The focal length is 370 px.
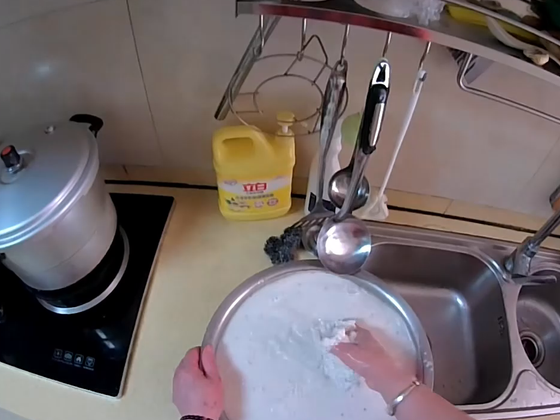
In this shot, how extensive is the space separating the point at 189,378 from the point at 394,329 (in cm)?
32.2

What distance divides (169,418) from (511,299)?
0.76 metres

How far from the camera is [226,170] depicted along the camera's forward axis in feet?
2.16

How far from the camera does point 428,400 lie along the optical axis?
0.37 m

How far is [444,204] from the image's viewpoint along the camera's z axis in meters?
0.80

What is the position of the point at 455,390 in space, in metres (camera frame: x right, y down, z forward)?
(0.421, 0.418, 0.729)

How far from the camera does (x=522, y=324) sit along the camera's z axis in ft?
2.71

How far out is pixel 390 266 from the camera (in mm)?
857

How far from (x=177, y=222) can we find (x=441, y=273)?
61.9 cm

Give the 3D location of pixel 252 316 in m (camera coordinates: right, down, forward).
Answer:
(-0.043, 0.162, 0.548)

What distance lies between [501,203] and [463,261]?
16.9cm

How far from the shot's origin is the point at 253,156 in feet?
2.12

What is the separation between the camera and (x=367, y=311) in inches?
22.17

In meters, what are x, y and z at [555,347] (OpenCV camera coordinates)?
(0.769, 0.351, 0.757)

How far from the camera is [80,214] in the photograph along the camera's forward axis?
1.672 ft

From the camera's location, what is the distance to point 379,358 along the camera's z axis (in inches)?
17.54
